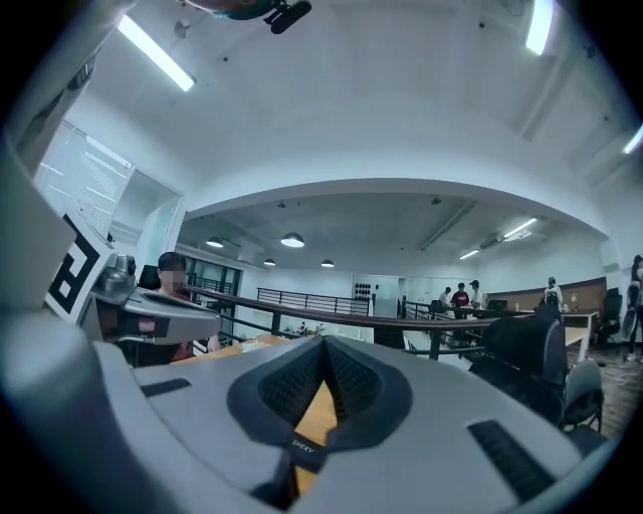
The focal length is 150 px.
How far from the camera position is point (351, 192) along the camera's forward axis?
1.383 metres

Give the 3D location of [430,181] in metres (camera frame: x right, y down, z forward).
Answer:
(0.909, -0.685, 1.056)

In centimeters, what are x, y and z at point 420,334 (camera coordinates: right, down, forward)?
(278.5, 213.6, 371.8)

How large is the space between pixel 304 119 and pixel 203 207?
73.60 inches

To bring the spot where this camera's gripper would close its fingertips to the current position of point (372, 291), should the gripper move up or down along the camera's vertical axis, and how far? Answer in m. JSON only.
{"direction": "down", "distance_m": 1.165}

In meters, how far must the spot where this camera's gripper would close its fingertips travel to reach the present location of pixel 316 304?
6.253

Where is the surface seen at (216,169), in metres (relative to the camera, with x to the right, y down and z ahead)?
(-1.741, -1.491, 1.934)

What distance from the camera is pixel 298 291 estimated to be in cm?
627.9

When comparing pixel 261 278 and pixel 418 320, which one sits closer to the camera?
pixel 418 320

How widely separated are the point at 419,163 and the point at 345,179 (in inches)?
27.74

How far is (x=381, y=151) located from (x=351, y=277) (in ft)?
16.746

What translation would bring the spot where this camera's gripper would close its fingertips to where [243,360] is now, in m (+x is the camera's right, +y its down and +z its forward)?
(-0.033, -0.003, -0.044)

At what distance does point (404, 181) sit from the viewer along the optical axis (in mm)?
1129

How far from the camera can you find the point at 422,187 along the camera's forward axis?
1.145m

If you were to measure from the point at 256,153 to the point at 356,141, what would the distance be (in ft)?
4.350

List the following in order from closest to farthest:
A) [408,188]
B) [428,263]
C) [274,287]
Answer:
[408,188], [428,263], [274,287]

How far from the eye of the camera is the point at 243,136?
1.891m

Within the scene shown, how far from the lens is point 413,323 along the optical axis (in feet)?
2.960

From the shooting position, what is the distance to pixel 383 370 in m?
0.060

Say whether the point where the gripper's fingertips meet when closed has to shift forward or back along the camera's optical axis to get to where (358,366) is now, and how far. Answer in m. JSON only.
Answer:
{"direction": "back", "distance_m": 0.036}

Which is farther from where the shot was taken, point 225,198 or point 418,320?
point 225,198

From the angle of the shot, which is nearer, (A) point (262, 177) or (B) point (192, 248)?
(A) point (262, 177)

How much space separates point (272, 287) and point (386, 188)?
6263mm

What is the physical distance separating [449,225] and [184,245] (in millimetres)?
7431

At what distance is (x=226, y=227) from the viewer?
4.329 meters

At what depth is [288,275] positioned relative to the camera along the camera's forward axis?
6.494m

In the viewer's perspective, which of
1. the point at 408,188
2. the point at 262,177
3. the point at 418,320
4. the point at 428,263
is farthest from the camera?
the point at 428,263
